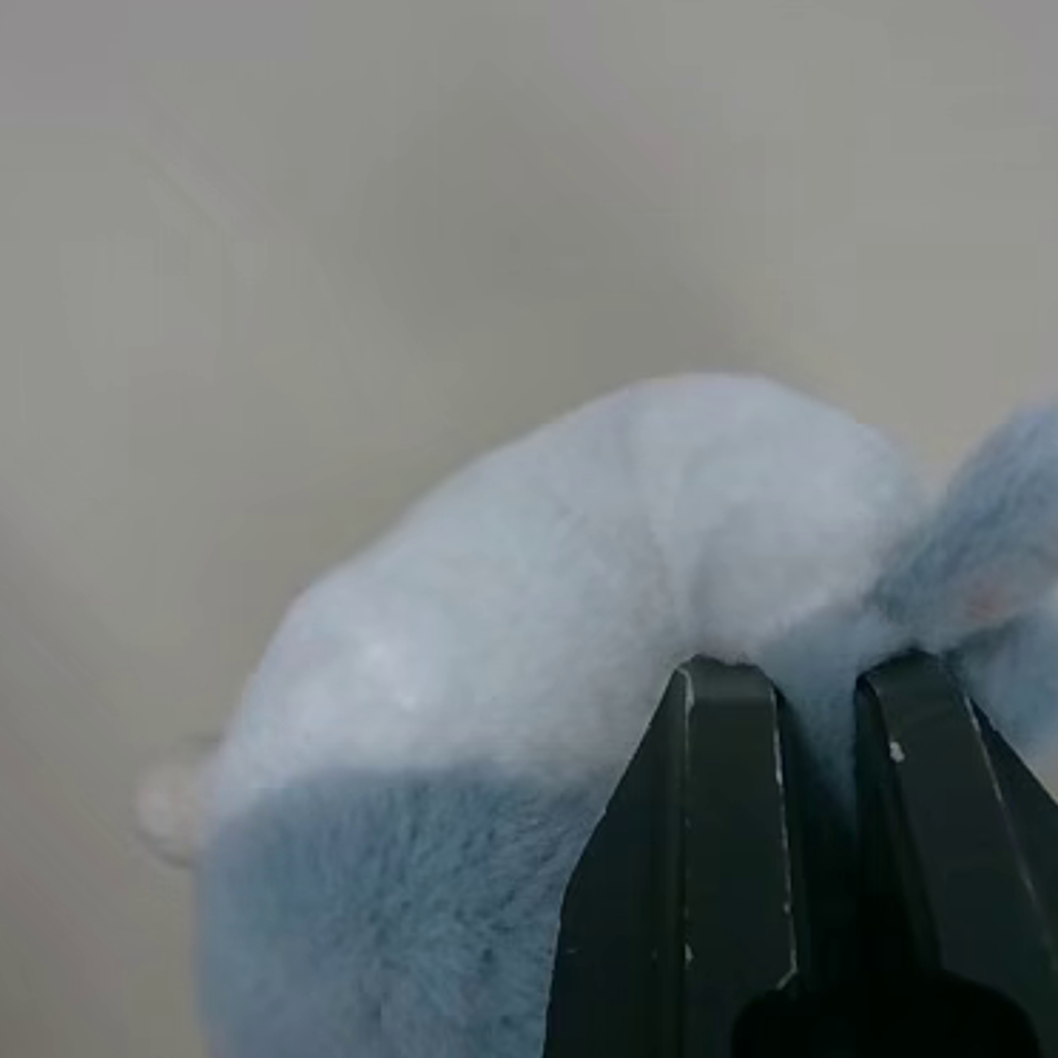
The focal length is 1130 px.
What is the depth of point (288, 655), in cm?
10.9
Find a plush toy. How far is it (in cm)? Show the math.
Location: (393, 809)
Endpoints: (207, 1033), (918, 478)
Apparent span = √((918 - 207)² + (1033 - 478)²) = 902 px
Real span ≈ 8.1 cm
Depth = focal length × real span / apparent span = 1130 × 8.1 / 902 = 10.1 cm
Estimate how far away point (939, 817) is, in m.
0.068
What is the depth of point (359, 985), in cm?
9.5
